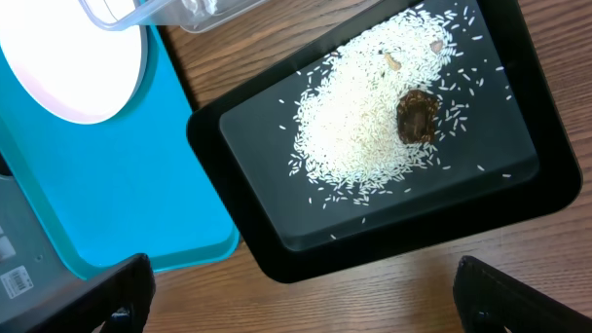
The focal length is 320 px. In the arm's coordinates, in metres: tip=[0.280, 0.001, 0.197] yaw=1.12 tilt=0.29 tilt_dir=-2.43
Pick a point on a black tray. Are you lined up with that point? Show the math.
Black tray: pixel (461, 177)
Where the gripper would land: (363, 128)
Error right in the image ≈ 0.085 m
Error up in the image ≈ -0.037 m
Image right, in the arm's axes = (cos(yaw), sin(yaw)) = (cos(1.12), sin(1.12)) = (0.436, 0.900)
Image up, in the arm's axes = (-sin(yaw), cos(yaw)) = (-0.900, 0.436)
Move = error right * image right + error up * image up = 0.085 * (0.436, 0.900) + (-0.037) * (-0.900, 0.436) = (0.070, 0.060) m
Target = tip + move = (0.280, 0.001) + (0.070, 0.060) = (0.350, 0.061) m
Distance to move = sqrt(0.070^2 + 0.060^2) = 0.092 m
Lined up (within 0.02 m)? 0.092 >= 0.02, so no
